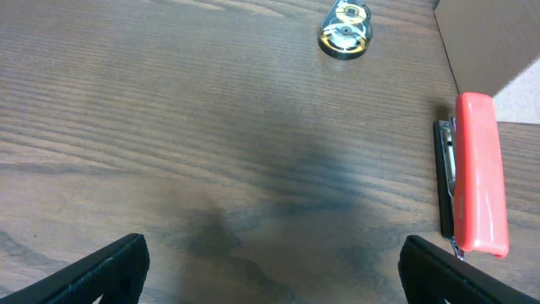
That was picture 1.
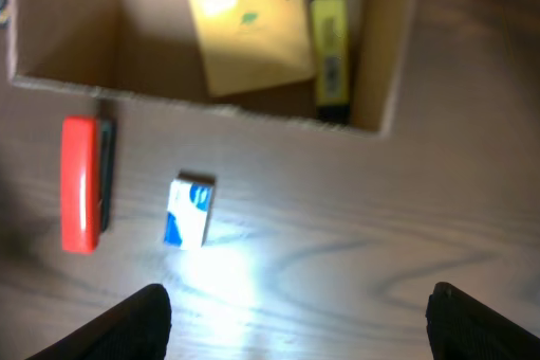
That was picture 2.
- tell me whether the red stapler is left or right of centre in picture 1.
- right
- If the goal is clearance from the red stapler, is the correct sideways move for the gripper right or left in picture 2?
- right
